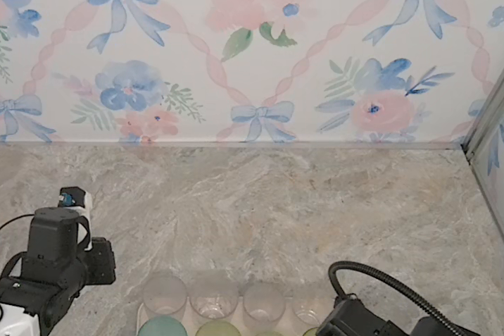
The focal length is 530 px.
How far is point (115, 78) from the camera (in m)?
1.153
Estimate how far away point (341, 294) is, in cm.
71.4
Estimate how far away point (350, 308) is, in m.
0.616
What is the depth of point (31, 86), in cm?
115.9
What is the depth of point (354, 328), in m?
0.602
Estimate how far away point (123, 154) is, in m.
1.237
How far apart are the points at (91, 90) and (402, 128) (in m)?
0.742
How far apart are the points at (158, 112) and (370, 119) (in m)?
0.498
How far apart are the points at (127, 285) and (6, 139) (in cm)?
52.7
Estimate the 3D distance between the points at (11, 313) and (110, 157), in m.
0.689
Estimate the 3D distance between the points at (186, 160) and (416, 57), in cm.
54.2
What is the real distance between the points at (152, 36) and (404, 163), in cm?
64.4
